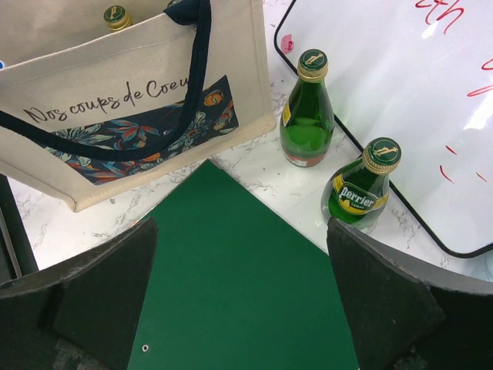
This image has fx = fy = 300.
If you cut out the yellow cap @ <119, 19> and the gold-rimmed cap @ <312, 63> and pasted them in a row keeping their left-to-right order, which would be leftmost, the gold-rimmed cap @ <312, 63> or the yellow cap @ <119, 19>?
the yellow cap
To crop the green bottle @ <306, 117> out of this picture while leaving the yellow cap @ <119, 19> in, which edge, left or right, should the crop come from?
right
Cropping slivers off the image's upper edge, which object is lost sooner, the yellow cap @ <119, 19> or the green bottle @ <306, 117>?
the yellow cap
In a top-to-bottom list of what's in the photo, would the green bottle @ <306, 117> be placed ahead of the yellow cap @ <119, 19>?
no
